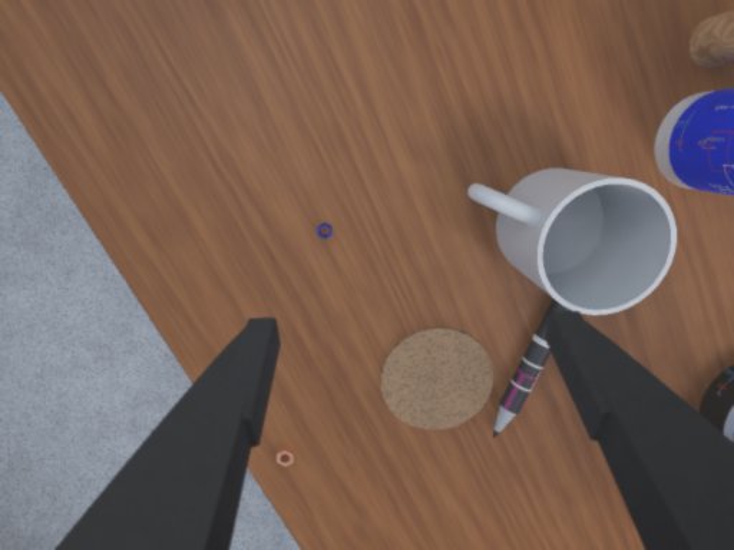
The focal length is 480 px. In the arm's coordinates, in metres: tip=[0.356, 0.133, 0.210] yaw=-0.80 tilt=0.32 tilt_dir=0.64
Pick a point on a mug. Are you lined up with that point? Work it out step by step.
Mug: at (587, 238)
Where the gripper would land: (373, 207)
Offset right in the image ≈ 0.150 m
Offset up in the image ≈ -0.026 m
Image right, in the arm's axes = (cos(yaw), sin(yaw)) = (cos(-0.80), sin(-0.80)) = (0.697, -0.717)
Image up, in the arm's axes = (-sin(yaw), cos(yaw)) = (0.717, 0.697)
Move = offset right × image right + offset up × image up = 0.150 × (0.697, -0.717) + (-0.026) × (0.717, 0.697) = (0.086, -0.126) m
Goal = tip + move = (0.356, 0.133) + (0.086, -0.126) = (0.442, 0.007) m
Distance to move = √(0.086² + (-0.126)²) = 0.153 m
Lined up (within 0.02 m)? 0.153 ≥ 0.02, so no
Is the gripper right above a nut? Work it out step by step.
Nut: at (327, 235)
Where the gripper would land: (373, 207)
Offset right in the image ≈ -0.033 m
Offset up in the image ≈ -0.017 m
Image right, in the arm's axes = (cos(yaw), sin(yaw)) = (cos(-0.80), sin(-0.80)) = (0.697, -0.717)
Image up, in the arm's axes = (-sin(yaw), cos(yaw)) = (0.717, 0.697)
Move = offset right × image right + offset up × image up = -0.033 × (0.697, -0.717) + (-0.017) × (0.717, 0.697) = (-0.035, 0.012) m
Goal = tip + move = (0.356, 0.133) + (-0.035, 0.012) = (0.321, 0.145) m
Distance to move = √((-0.035)² + 0.012²) = 0.037 m
Lined up (within 0.02 m)? 0.037 ≥ 0.02, so no
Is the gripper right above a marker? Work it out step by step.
Marker: at (526, 371)
Where the gripper would land: (373, 207)
Offset right in the image ≈ 0.109 m
Offset up in the image ≈ -0.123 m
Image right, in the arm's axes = (cos(yaw), sin(yaw)) = (cos(-0.80), sin(-0.80)) = (0.697, -0.717)
Image up, in the arm's axes = (-sin(yaw), cos(yaw)) = (0.717, 0.697)
Move = offset right × image right + offset up × image up = 0.109 × (0.697, -0.717) + (-0.123) × (0.717, 0.697) = (-0.012, -0.164) m
Goal = tip + move = (0.356, 0.133) + (-0.012, -0.164) = (0.344, -0.031) m
Distance to move = √((-0.012)² + (-0.164)²) = 0.164 m
Lined up (within 0.02 m)? 0.164 ≥ 0.02, so no
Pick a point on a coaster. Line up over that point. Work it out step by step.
Coaster: at (436, 378)
Where the gripper would land: (373, 207)
Offset right in the image ≈ 0.044 m
Offset up in the image ≈ -0.132 m
Image right, in the arm's axes = (cos(yaw), sin(yaw)) = (cos(-0.80), sin(-0.80)) = (0.697, -0.717)
Image up, in the arm's axes = (-sin(yaw), cos(yaw)) = (0.717, 0.697)
Move = offset right × image right + offset up × image up = 0.044 × (0.697, -0.717) + (-0.132) × (0.717, 0.697) = (-0.064, -0.124) m
Goal = tip + move = (0.356, 0.133) + (-0.064, -0.124) = (0.292, 0.009) m
Distance to move = √((-0.064)² + (-0.124)²) = 0.140 m
Already lined up (within 0.02 m)? 0.140 ≥ 0.02, so no
